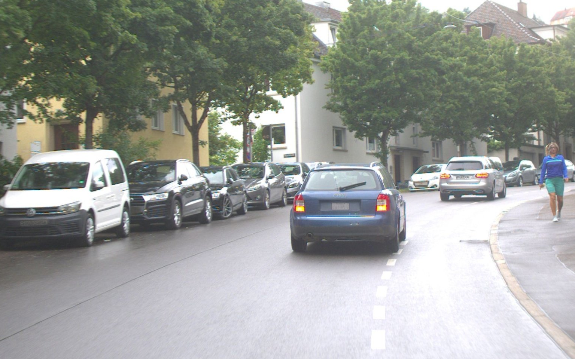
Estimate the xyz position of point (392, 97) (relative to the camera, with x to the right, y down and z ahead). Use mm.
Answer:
(5402, -4154, 65772)

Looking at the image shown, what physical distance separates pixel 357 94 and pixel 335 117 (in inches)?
170

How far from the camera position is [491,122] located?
254 ft

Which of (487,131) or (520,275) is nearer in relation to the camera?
(520,275)

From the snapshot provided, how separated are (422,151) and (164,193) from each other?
161ft

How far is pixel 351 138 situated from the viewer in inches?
2752

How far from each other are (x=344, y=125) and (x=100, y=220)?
45835 mm

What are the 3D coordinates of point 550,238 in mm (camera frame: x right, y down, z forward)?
(4482, 1002, 21936)

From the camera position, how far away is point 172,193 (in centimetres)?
2842

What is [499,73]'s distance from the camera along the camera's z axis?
73.0 metres

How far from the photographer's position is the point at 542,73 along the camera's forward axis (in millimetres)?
78373

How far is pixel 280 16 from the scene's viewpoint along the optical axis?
40.2 m

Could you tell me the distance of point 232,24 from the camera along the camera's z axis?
135ft

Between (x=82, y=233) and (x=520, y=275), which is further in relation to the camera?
(x=82, y=233)

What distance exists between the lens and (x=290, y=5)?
4308 cm

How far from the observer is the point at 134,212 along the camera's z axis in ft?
85.3

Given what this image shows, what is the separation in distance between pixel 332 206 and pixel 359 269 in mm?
1885

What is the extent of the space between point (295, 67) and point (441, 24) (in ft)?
78.6

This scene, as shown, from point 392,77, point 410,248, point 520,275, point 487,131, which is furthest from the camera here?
point 487,131

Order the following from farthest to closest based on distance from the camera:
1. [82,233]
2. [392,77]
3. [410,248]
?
[392,77] > [82,233] > [410,248]

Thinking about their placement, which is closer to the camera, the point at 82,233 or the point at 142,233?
the point at 82,233

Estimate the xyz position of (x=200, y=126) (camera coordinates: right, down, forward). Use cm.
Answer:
(-288, -175, 4249)

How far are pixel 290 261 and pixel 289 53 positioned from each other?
23.2 m
